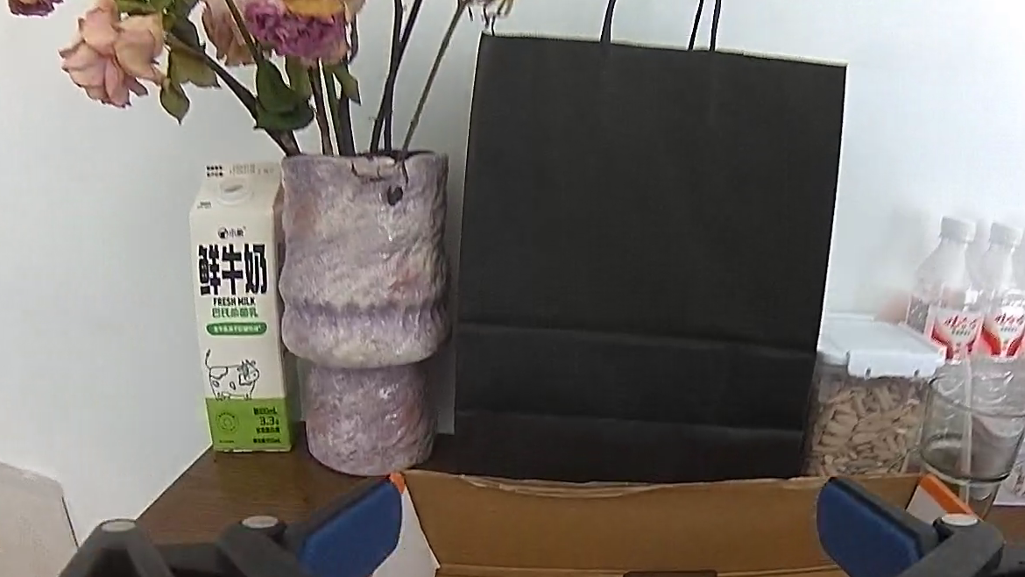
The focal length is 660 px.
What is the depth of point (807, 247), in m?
0.429
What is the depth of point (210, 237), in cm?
43.0
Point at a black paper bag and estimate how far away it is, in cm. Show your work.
Location: (647, 217)
Opposite edges: (465, 190), (832, 223)
Size in the image = sqrt((832 - 465)**2 + (223 - 190)**2) = 368 px
Physical size ~ 24.8 cm
Distance = focal length * physical size / size in the image = 660 * 24.8 / 368 = 44.5 cm
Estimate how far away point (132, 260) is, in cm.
53.2
